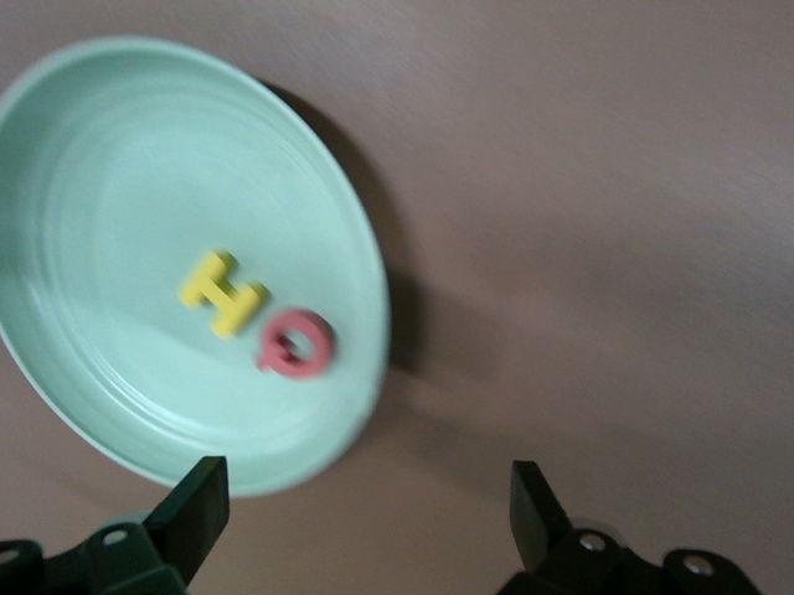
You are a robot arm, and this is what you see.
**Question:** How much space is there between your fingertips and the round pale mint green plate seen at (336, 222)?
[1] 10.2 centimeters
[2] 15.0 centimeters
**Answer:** 1

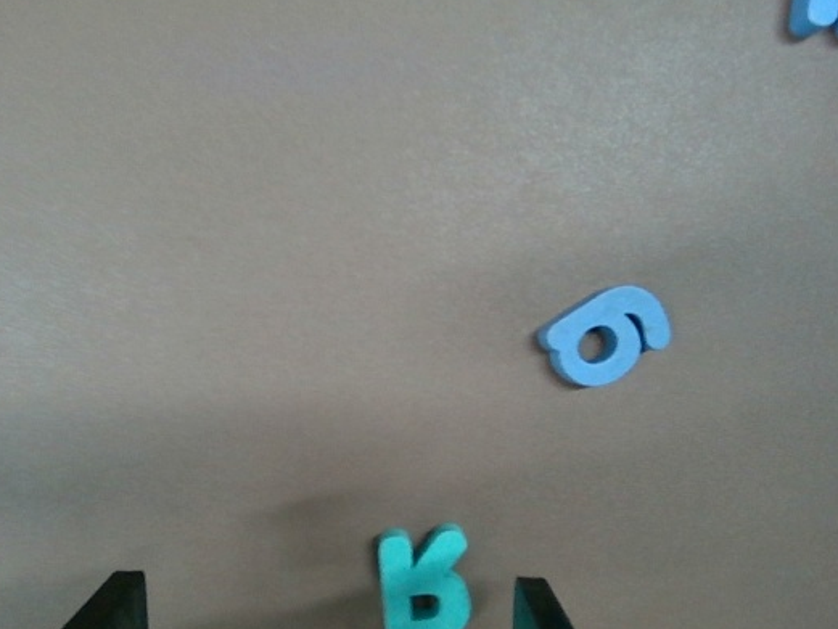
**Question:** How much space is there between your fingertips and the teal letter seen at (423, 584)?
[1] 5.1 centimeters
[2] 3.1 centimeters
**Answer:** 2

